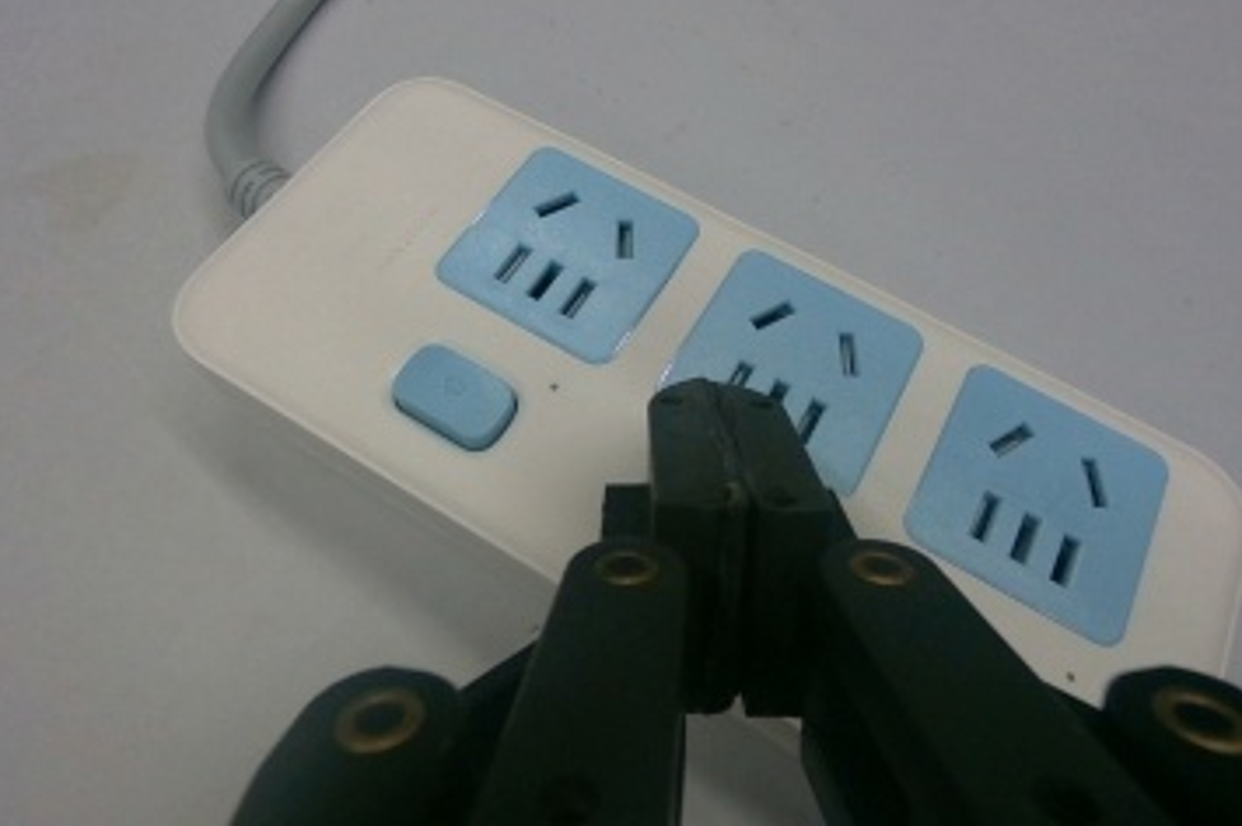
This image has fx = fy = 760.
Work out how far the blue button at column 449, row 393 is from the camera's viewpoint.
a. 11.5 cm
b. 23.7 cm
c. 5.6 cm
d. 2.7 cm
a
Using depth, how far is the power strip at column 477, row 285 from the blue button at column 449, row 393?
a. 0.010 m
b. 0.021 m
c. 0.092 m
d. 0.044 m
b
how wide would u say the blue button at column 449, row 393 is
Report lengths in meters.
0.011 m.
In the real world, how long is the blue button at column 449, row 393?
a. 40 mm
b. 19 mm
b
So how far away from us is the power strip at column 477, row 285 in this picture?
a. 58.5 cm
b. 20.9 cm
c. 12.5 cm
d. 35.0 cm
c
